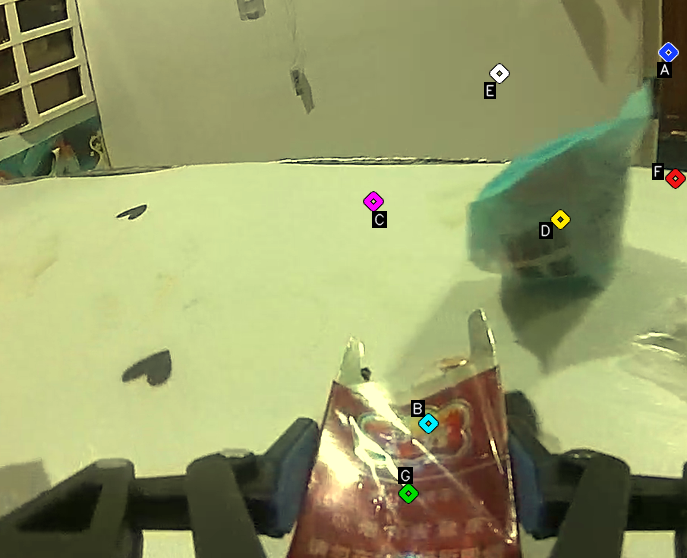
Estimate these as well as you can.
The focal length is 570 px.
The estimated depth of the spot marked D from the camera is 22.3 cm.
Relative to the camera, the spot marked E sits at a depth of 85.3 cm.
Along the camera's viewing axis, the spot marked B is 12.0 cm out.
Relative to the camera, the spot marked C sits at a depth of 37.5 cm.
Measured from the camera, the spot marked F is 33.7 cm away.
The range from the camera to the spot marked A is 235.0 cm.
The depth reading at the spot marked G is 10.6 cm.
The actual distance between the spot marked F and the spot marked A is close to 267.8 cm.
